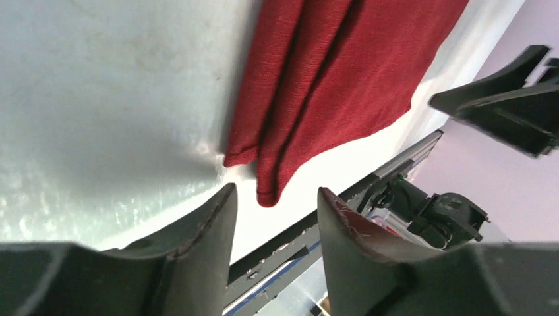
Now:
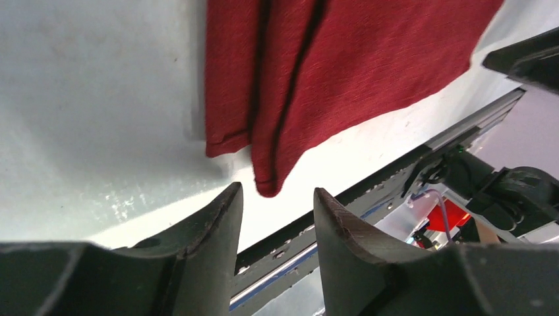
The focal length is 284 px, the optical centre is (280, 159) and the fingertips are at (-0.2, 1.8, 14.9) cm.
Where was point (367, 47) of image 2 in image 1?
[352, 83]
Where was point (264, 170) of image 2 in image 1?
[267, 182]
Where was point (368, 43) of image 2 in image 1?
[352, 80]
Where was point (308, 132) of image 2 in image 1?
[304, 150]
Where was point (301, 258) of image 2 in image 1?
[270, 280]
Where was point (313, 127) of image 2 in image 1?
[308, 145]
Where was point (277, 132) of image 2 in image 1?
[283, 147]
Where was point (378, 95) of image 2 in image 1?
[350, 124]
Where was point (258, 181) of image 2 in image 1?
[260, 192]
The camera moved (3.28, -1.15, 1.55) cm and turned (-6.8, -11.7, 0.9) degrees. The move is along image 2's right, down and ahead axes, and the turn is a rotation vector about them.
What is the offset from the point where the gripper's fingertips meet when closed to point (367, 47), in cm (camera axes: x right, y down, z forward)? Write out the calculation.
Match in image 1: (352, 83)
Lens distortion: small
With the camera's turn undone = (352, 83) rotated by (6.8, 11.7, -0.9) degrees = (421, 36)
Parallax in x = 421 - 367 = 54 px
Pixels from centre = 421 - 280 = 141 px
Depth = (focal length * move right - pixels from centre * move ahead) / parallax = (284 * 3.28 - 141 * 1.55) / 54 = (931.52 - 218.55) / 54 = 712.97 / 54 = 13.2 cm
Right of the camera = (x - centre x) * depth / focal length = (367 - 280) * 13.2 / 284 = 4.0 cm
Down from the camera = (y - centre y) * depth / focal length = (47 - 159) * 13.2 / 284 = -5.2 cm
From the fingertips = (right, down, depth) - fingertips = (4.0, -5.2, 13.2) - (-0.2, 1.8, 14.9) = (4.2, -7.0, -1.7) cm
Between the fingers? no
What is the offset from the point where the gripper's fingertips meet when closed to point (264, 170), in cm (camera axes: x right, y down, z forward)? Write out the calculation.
Match in image 1: (267, 182)
Lens distortion: small
With the camera's turn undone = (267, 182) rotated by (6.8, 11.7, -0.9) degrees = (326, 148)
Parallax in x = 326 - 264 = 62 px
Pixels from centre = 326 - 280 = 46 px
Depth = (focal length * move right - pixels from centre * move ahead) / parallax = (284 * 3.28 - 46 * 1.55) / 62 = (931.52 - 71.3) / 62 = 860.22 / 62 = 13.9 cm
Right of the camera = (x - centre x) * depth / focal length = (264 - 280) * 13.9 / 284 = -0.8 cm
Down from the camera = (y - centre y) * depth / focal length = (170 - 159) * 13.9 / 284 = 0.5 cm
From the fingertips = (right, down, depth) - fingertips = (-0.8, 0.5, 13.9) - (-0.2, 1.8, 14.9) = (-0.6, -1.3, -1.0) cm
Between the fingers? maybe
